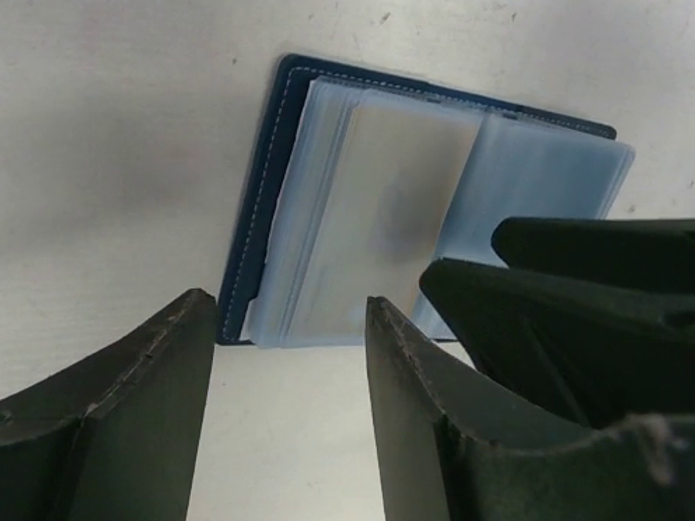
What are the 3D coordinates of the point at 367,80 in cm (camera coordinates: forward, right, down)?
(19.1, 0.6, -5.7)

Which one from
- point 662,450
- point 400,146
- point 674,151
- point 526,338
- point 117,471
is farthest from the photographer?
point 674,151

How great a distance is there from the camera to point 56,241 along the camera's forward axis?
0.173 metres

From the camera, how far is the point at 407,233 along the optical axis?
227mm

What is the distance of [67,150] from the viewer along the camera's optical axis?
16.3 cm

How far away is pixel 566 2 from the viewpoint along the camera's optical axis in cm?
22.8

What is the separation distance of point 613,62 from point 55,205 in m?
0.222

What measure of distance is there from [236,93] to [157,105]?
24mm

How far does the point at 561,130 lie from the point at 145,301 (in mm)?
171

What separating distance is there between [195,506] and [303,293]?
0.355 ft

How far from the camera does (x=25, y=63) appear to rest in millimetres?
148

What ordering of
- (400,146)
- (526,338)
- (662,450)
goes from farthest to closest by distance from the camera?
(400,146)
(526,338)
(662,450)

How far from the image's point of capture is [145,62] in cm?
16.3

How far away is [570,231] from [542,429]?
0.148 meters

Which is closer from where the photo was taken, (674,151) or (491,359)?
(491,359)

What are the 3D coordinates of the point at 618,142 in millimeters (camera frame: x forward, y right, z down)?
(262, 115, -50)

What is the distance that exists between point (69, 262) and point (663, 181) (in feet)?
0.912

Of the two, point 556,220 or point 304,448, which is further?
point 304,448

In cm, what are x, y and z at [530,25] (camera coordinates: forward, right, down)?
(22.5, 6.7, -8.7)

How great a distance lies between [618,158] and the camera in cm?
26.2

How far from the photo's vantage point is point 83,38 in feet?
0.501

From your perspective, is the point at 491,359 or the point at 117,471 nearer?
the point at 117,471

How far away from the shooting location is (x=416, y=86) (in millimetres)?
211
